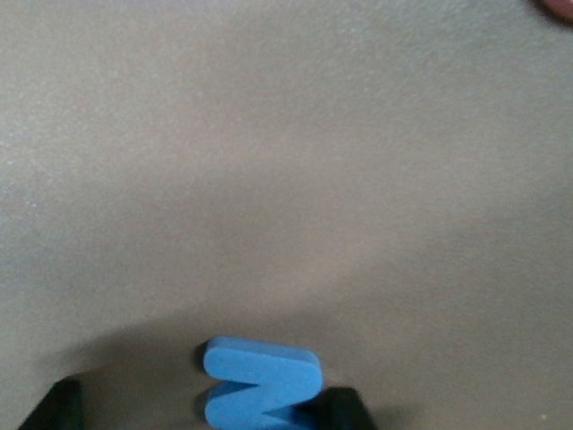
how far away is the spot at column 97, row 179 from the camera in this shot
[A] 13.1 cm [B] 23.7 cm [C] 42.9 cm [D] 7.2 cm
A
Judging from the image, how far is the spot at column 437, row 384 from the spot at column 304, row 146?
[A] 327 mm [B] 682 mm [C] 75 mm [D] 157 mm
C
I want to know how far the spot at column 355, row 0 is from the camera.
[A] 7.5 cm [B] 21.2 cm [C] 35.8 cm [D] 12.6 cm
D
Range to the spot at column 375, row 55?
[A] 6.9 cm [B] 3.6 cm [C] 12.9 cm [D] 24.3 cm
C
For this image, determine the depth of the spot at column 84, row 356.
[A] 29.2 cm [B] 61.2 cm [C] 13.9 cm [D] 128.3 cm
C
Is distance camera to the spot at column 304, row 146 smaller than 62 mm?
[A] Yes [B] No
B
